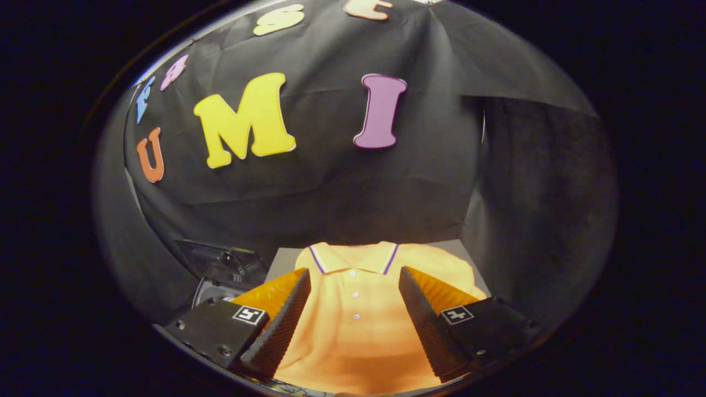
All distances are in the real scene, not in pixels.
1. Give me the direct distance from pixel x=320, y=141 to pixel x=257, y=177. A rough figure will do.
26 cm
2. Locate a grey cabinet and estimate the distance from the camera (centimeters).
Grey cabinet not visible
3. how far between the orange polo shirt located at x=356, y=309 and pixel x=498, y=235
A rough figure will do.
52 cm
